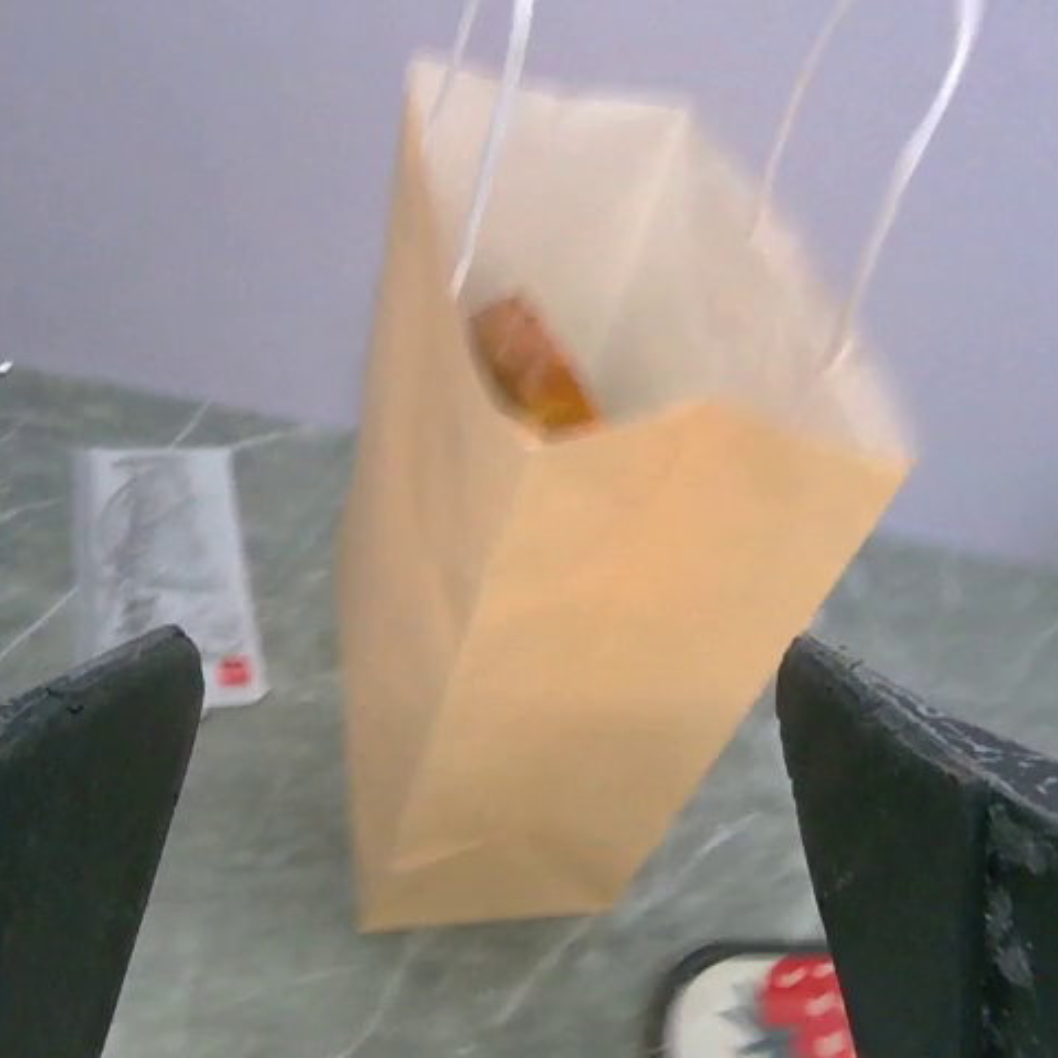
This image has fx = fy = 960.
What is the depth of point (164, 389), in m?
0.581
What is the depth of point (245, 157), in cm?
48.9
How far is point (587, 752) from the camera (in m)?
0.322
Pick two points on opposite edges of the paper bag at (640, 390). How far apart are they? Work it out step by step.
Actual size ≈ 33.4 cm
Edges: (562, 914), (684, 105)
Size in the image = √((684 - 562)² + (914 - 105)²) = 818 px
